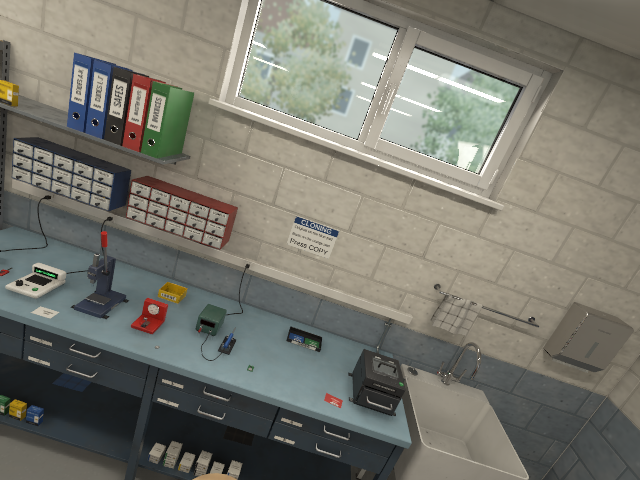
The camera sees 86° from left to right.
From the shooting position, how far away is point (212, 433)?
6.882 feet

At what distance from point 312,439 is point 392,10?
2.09 m

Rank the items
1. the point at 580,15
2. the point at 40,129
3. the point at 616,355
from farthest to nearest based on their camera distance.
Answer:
the point at 616,355
the point at 40,129
the point at 580,15

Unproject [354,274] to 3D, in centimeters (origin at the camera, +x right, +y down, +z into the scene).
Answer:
(20.2, 20.2, 202.6)

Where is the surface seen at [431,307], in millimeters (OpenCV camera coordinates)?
(665, 402, 2059)

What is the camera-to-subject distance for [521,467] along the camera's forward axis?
171.8 centimetres

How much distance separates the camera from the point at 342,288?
2057 millimetres

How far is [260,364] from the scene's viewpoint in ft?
5.55

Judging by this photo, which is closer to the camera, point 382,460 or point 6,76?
point 382,460

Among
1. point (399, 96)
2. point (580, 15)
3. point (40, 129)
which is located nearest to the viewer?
point (580, 15)

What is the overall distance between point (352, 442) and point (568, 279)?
1485 mm

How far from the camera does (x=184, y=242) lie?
6.530 feet

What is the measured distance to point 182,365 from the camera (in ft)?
4.99

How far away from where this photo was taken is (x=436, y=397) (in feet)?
6.91

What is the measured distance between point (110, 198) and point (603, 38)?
2473 mm

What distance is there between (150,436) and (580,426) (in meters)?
2.68

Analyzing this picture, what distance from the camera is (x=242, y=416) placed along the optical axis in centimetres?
161.2

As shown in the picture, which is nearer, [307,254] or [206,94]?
[206,94]

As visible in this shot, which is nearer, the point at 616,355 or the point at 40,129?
the point at 40,129

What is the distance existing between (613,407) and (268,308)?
2197 millimetres

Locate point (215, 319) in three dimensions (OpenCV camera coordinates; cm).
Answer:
(-52.6, 40.0, 173.9)

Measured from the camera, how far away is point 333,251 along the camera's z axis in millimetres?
1988

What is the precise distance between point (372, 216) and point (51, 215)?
1.87 meters
